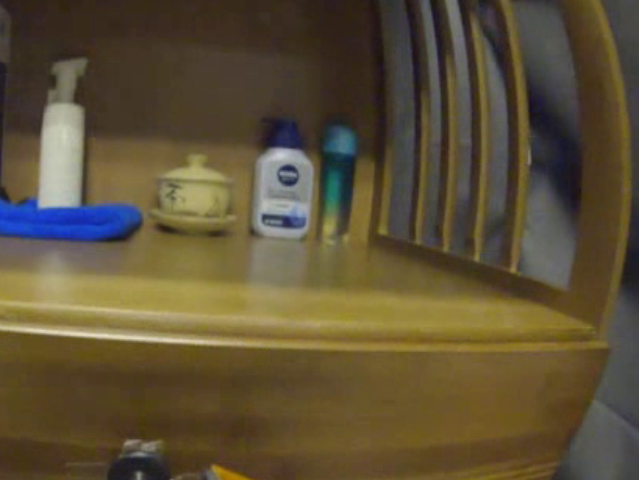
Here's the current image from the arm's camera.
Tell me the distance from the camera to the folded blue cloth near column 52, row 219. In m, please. 0.361 meters
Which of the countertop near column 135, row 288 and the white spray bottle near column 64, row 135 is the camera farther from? the white spray bottle
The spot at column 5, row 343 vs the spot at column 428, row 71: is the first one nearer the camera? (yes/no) yes
